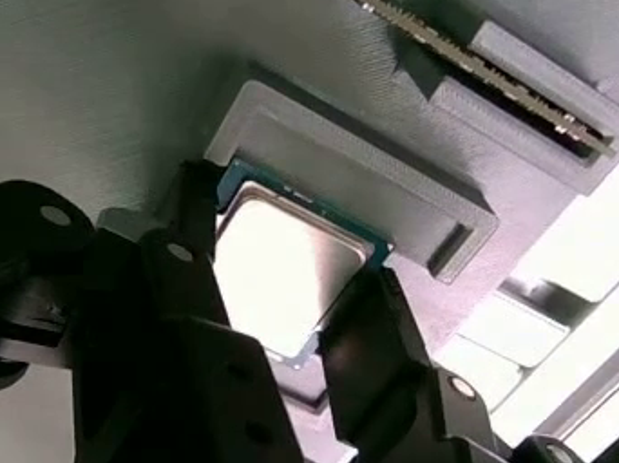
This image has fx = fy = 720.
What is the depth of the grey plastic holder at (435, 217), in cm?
14.2
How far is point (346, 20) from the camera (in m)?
0.13
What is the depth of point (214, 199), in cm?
13.8
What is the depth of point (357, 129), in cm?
13.6
